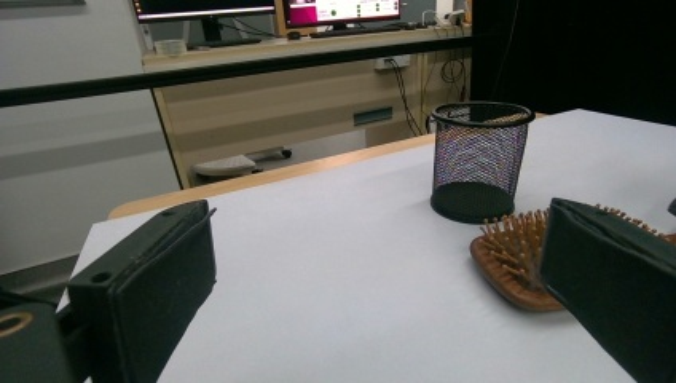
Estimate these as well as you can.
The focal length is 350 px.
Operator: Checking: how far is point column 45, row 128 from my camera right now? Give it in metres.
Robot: 1.145
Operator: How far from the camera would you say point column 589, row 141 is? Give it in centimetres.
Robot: 50.2
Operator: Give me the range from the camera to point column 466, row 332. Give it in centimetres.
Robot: 21.9
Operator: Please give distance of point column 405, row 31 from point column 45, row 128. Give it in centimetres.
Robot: 145.8
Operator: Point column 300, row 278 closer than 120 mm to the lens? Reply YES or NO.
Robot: NO.
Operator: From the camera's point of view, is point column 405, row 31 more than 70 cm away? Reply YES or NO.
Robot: YES.
